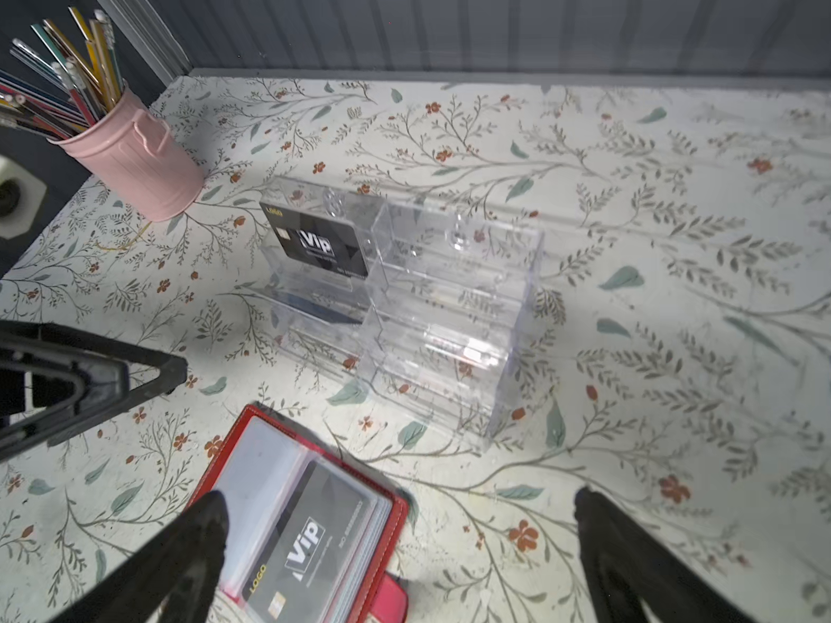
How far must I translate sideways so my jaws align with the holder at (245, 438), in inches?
Roughly 5.1 in to the left for the holder at (245, 438).
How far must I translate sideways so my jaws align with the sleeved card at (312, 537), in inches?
Roughly 2.5 in to the left for the sleeved card at (312, 537).
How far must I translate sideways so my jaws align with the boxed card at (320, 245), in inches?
Roughly 2.6 in to the left for the boxed card at (320, 245).
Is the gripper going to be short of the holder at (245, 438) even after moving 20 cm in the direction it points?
No.
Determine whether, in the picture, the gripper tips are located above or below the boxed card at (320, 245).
In the picture, the gripper tips are below the boxed card at (320, 245).
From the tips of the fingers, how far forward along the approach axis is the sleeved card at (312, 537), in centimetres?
Roughly 8.3 cm.
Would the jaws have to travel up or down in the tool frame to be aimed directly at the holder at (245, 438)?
In the gripper frame, the vertical direction toward the holder at (245, 438) is down.
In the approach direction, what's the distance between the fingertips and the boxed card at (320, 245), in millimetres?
Approx. 188 mm.
